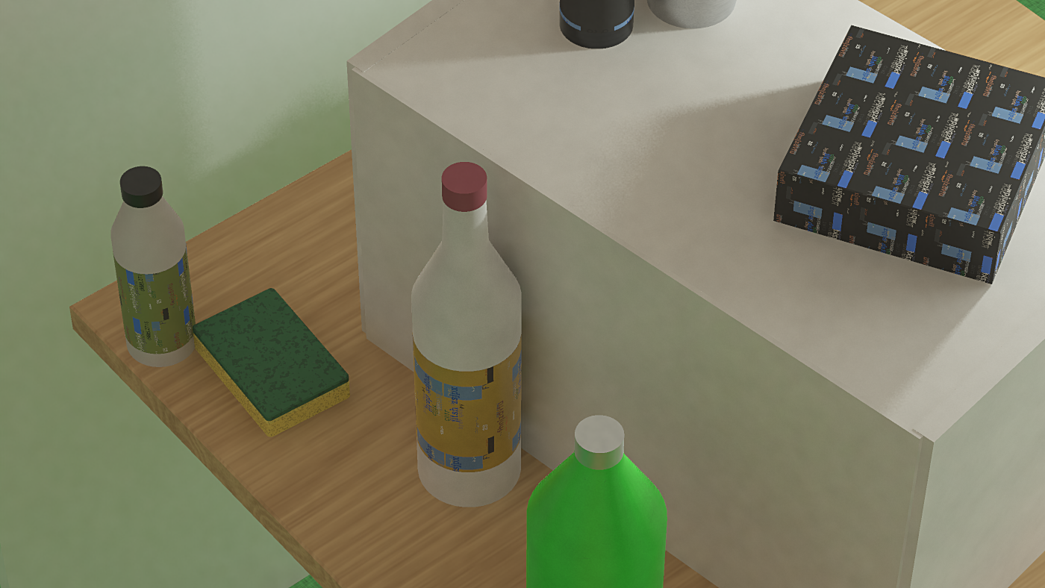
Prompt: Where along the depth axis is the point at (740, 507), counting from the camera?
1: 19.92 metres 2: 9.27 metres 3: 2.00 metres 4: 4.31 metres
Response: 3

Prompt: What distance separates the box seen at (916, 154) from the camera?
1: 0.93 metres 2: 1.91 metres
Response: 2

Prompt: If I drew a straight line from the sponge seen at (271, 362) to the bottle seen at (467, 354), how long would it be?
1: 0.06 metres 2: 0.47 metres 3: 0.24 metres 4: 0.12 metres
Response: 3

Prompt: From the camera's point of view, is the point at (1018, 66) or the point at (538, 130) farther away?
1: the point at (1018, 66) 2: the point at (538, 130)
Response: 1

Prompt: How far from the camera would you say the bottle seen at (467, 354) is?
1: 3.59 metres 2: 1.13 metres 3: 0.63 metres 4: 2.01 metres
Response: 4

Prompt: Work out how far the point at (624, 423) is from the camera's viewpoint.
1: 4.33 metres 2: 2.05 metres
Response: 2

Prompt: What's the as-the-crow-flies distance from the box seen at (916, 154) to the point at (624, 423)?
1: 0.43 metres 2: 0.29 metres 3: 0.63 metres 4: 0.20 metres
Response: 2

Prompt: Report the depth value at the point at (1002, 529).
1: 0.48 metres 2: 2.01 metres 3: 0.98 metres 4: 0.24 metres
Response: 2

